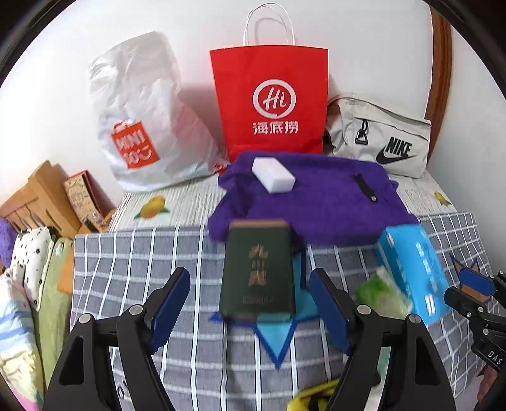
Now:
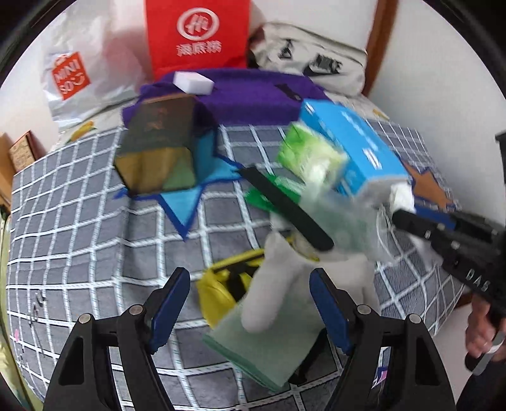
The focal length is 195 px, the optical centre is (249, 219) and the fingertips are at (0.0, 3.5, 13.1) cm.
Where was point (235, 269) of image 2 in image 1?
[315, 397]
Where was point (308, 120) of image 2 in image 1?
[387, 252]
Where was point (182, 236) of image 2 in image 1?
[275, 366]
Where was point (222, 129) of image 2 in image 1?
[309, 253]
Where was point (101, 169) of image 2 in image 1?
[188, 280]
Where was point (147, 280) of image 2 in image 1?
[245, 393]
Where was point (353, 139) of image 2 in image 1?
[420, 284]
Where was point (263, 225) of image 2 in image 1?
[338, 359]
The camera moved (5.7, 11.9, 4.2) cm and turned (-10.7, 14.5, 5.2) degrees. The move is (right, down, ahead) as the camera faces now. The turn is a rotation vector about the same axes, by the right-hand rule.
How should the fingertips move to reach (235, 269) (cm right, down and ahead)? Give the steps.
In image 1: (315, 397)
Lens distortion: too large to triangulate
Estimated depth ≈ 13.9 cm
Right of the camera = (x − centre x) × depth ÷ focal length = (235 − 249) × 13.9 ÷ 195 = -1.0 cm
Down from the camera = (y − centre y) × depth ÷ focal length = (269 − 219) × 13.9 ÷ 195 = 3.6 cm
Offset = (right, down, depth) − fingertips = (-1.0, 3.6, 13.9) − (0.0, 3.5, 13.1) = (-1.0, 0.1, 0.8) cm
Between the fingers? maybe
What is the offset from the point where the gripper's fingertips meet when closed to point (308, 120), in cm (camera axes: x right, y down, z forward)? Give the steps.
In image 1: (387, 252)
Lens distortion: too large to triangulate
Estimated depth ≈ 23.7 cm
Right of the camera ≈ 8.1 cm
Down from the camera ≈ -13.7 cm
Offset = (right, down, depth) − fingertips = (8.1, -13.7, 23.7) − (0.0, 3.5, 13.1) = (8.1, -17.2, 10.6) cm
Between the fingers? no
